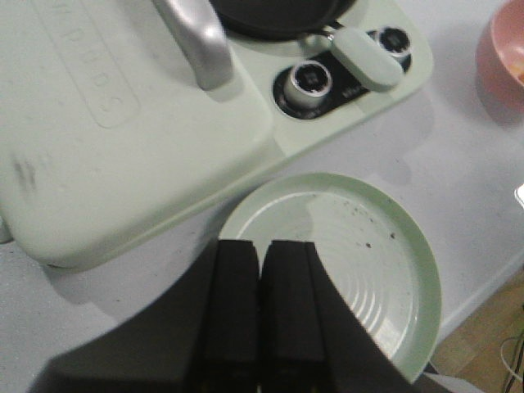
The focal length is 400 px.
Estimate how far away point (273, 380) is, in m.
0.07
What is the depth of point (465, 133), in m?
0.41
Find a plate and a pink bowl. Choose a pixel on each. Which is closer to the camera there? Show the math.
Plate: pixel (373, 250), depth ≈ 34.3 cm
Pink bowl: pixel (495, 81), depth ≈ 38.5 cm
Depths: 34.3 < 38.5
Answer: plate
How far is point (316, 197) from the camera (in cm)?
35.0
